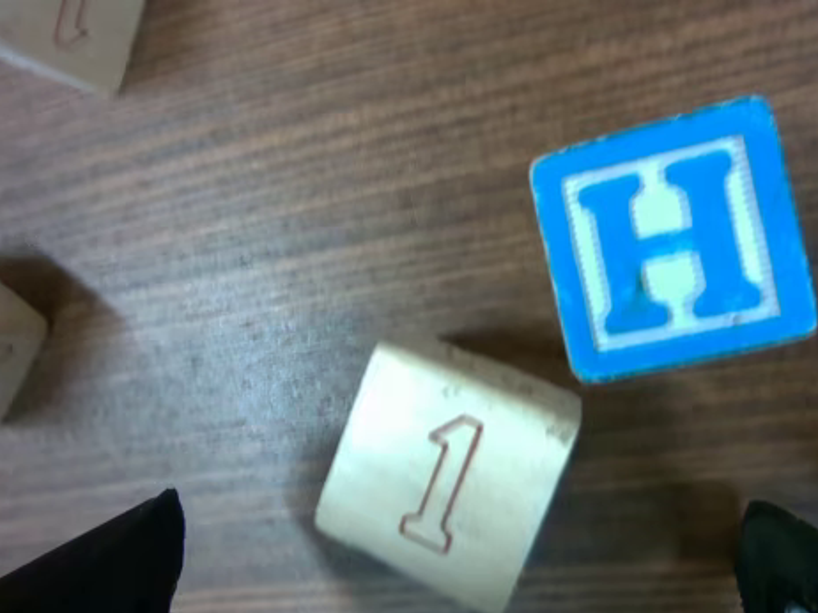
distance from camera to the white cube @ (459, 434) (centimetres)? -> 8.3 cm
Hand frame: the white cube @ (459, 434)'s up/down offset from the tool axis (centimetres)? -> up by 2.1 cm
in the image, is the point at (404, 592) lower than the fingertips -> yes
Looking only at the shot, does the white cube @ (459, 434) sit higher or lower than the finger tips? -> higher
